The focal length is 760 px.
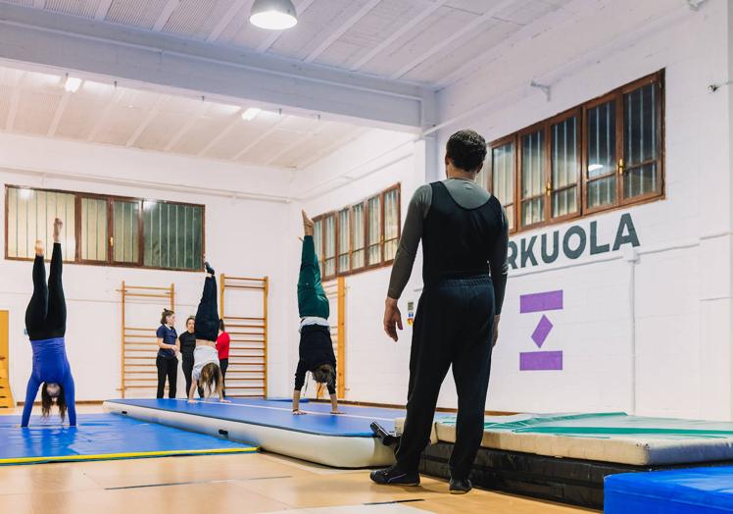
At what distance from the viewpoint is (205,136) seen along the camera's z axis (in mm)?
12508

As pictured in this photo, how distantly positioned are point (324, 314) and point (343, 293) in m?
6.63

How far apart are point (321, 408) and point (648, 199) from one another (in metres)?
3.53

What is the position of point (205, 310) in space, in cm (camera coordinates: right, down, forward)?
(-175, 58, 832)

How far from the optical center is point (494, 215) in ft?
10.5

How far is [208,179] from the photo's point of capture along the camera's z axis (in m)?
13.8

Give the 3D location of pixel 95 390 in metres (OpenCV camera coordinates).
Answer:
(-4.44, 2.19, 12.52)

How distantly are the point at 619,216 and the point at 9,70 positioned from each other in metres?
7.46

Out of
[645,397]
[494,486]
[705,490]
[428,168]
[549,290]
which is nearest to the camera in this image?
[705,490]

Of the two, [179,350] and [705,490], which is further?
[179,350]

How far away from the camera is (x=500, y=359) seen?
8688 mm

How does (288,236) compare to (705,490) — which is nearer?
(705,490)

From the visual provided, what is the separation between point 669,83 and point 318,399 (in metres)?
7.79

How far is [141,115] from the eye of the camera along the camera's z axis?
11430mm

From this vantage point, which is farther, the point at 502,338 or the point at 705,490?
the point at 502,338

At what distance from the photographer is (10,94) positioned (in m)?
10.4

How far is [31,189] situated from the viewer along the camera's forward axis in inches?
490

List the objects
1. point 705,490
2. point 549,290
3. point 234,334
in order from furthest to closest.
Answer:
point 234,334, point 549,290, point 705,490

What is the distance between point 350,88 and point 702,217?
4.83m

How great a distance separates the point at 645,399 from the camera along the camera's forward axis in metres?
6.74

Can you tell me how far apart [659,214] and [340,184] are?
7.00m

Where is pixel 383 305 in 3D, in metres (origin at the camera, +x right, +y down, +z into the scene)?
(0.26, 0.72, 11.38)

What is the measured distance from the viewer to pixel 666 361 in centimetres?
658
